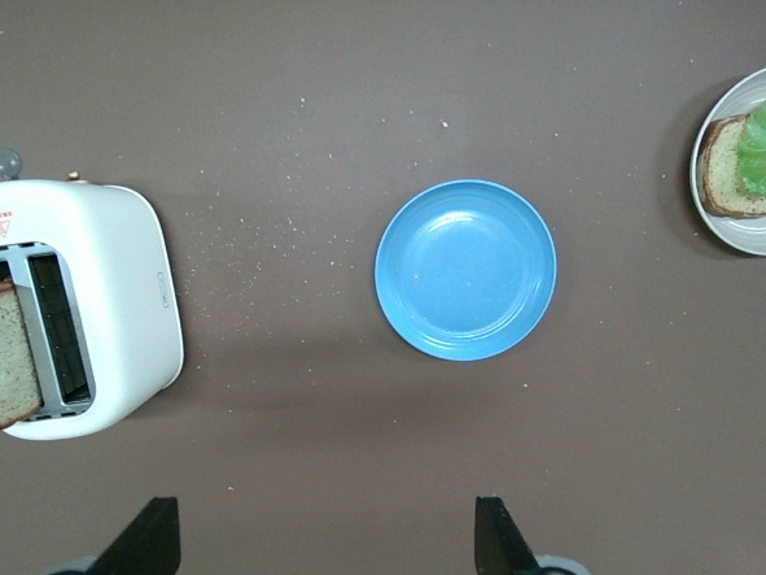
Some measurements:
The approach depth from the fingertips to the plate at (467, 266) is about 40.8 cm.
To be level with the toaster at (81, 249), the gripper must still advance 25.1 cm.
The horizontal offset in the image from the tool tip to the plate at (467, 266) is 12.9 cm to the right.
The toaster at (81, 249) lies to the gripper's left.
